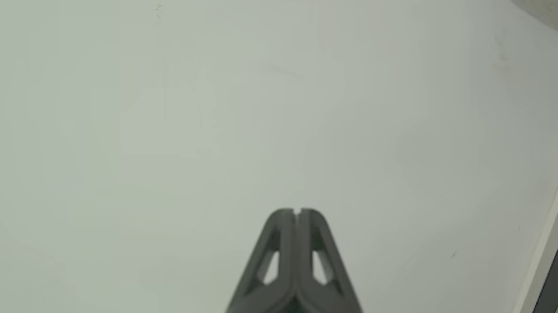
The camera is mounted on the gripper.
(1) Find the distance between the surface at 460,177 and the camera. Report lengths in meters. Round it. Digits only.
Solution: 0.49
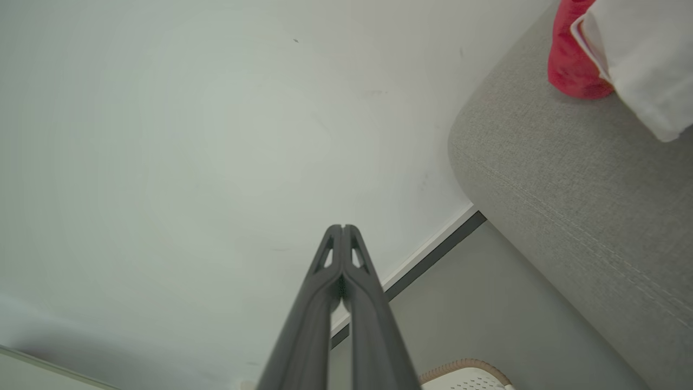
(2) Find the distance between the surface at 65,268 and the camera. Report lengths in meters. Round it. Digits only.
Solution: 0.67
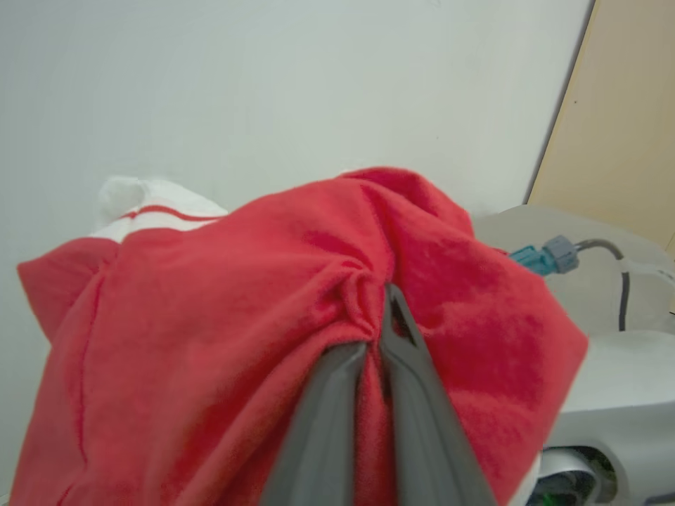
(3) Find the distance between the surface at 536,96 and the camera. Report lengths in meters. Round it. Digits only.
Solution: 1.11
